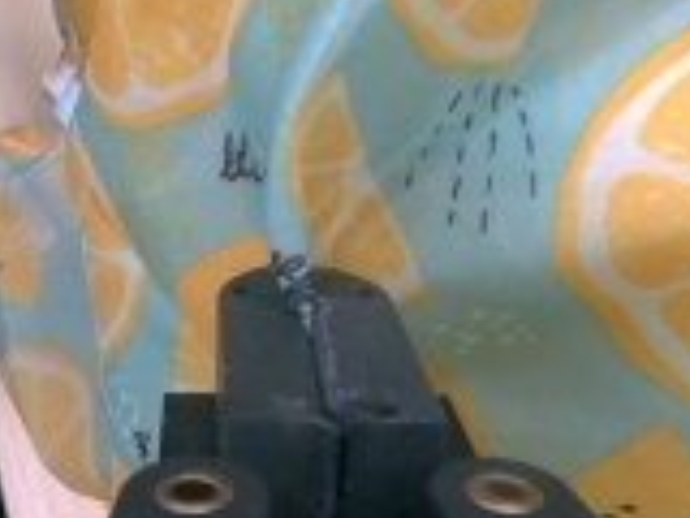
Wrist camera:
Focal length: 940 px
> How far off is the bag at column 644, row 157 from whoever took this picture in centimetres?
approx. 9.5 centimeters
> Estimate the camera's range to the point at column 571, row 62. Report lengths in centimetres.
approx. 9.8 centimeters
> Camera-to-point at column 631, row 386 range in centimetres?
approx. 10.1 centimeters
> Which is closest to the camera between the point at column 170, row 489 and the point at column 247, row 248?
the point at column 170, row 489
> quick q: the point at column 614, row 36 under 7.4 centimeters from the cam? (yes/no)
no
> What's the depth of the point at column 480, row 183 in this frame in centimetres?
approx. 9.9 centimeters
> Determine whether the point at column 623, row 10 is located at a distance greater than 14 centimeters from the camera. (yes/no)
no
> What's the length of the vector from the point at column 247, row 248 to the bag at column 644, row 157 in centimetres?
approx. 4.5 centimeters
